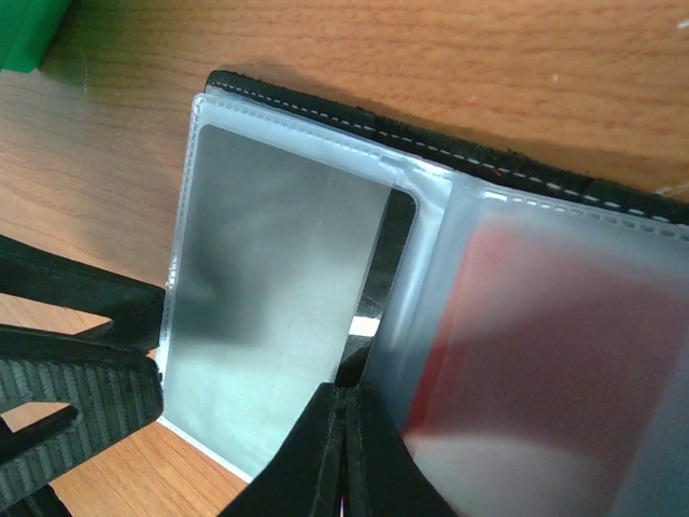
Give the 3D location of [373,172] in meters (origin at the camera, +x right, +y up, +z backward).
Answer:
(0.006, 0.017, -0.084)

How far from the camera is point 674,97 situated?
6.1 cm

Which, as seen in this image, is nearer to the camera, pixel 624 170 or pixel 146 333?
pixel 624 170

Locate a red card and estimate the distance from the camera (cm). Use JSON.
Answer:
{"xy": [554, 357], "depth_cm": 7.1}

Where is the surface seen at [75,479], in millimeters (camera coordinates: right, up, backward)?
(-137, -114, -212)

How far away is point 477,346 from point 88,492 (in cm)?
22.0

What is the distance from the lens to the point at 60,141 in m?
0.181

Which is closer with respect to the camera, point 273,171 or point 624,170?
point 624,170

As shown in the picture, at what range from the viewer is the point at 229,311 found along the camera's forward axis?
11.0cm

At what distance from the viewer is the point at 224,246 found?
10.9cm

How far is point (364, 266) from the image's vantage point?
0.287 ft

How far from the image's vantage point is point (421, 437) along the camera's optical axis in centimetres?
8.7

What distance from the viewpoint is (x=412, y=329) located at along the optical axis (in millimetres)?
85

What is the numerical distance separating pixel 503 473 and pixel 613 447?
2.0 centimetres

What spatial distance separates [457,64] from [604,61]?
0.97 inches

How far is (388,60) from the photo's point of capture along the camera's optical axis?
87mm

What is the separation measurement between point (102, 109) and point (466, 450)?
16.6cm

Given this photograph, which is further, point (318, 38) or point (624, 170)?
point (318, 38)
